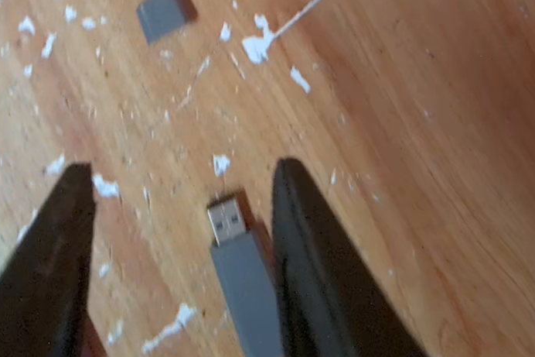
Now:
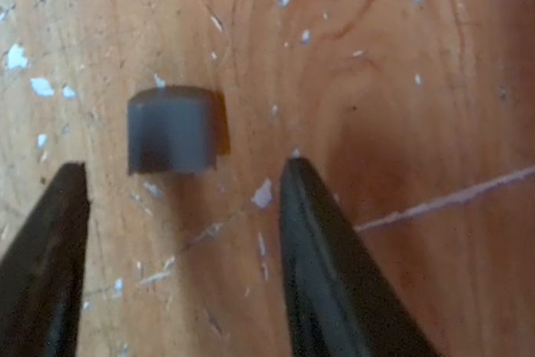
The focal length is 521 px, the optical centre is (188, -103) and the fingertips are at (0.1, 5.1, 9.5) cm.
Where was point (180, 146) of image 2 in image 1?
[171, 25]
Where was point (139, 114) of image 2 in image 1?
[144, 15]
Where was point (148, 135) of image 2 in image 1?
[153, 25]
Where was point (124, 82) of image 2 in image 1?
[130, 2]
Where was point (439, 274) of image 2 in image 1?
[333, 35]
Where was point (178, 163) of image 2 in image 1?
[174, 34]
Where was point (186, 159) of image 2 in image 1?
[177, 30]
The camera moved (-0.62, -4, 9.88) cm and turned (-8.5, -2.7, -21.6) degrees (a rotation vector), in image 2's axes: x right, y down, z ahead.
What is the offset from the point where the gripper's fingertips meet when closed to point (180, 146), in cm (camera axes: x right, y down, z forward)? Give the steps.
Match in image 1: (171, 25)
Lens distortion: small
Without the rotation = (171, 25) rotated by (8.5, 2.7, 21.6) degrees = (165, -63)
Shift in y = -63 - 146 = -209 px
Pixels from centre = -63 - (-103) = 40 px
Depth = (focal length * move down - pixels from centre * move ahead) / shift = (521 * (-4) - 40 * 9.88) / (-209) = (-2084 - 395.2) / (-209) = -2479.2 / (-209) = 11.9 cm
Right of the camera ≈ -0.2 cm
Down from the camera ≈ 5.3 cm
From the fingertips = (right, down, depth) - fingertips = (-0.2, 5.3, 11.9) - (0.1, 5.1, 9.5) = (-0.3, 0.2, 2.4) cm
Would the fingertips close on that exact spot? no
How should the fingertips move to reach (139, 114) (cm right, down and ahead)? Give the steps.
Match in image 1: (144, 15)
Lens distortion: small
Without the rotation = (144, 15) rotated by (8.5, 2.7, 21.6) degrees = (144, -82)
Shift in y = -82 - 114 = -196 px
Pixels from centre = -82 - (-103) = 21 px
Depth = (focal length * move down - pixels from centre * move ahead) / shift = (521 * (-4) - 21 * 9.88) / (-196) = (-2084 - 207.48) / (-196) = -2291.48 / (-196) = 11.7 cm
Right of the camera ≈ -1.1 cm
Down from the camera ≈ 4.5 cm
From the fingertips = (right, down, depth) - fingertips = (-1.1, 4.5, 11.7) - (0.1, 5.1, 9.5) = (-1.2, -0.6, 2.2) cm
Would the fingertips close on that exact spot? no
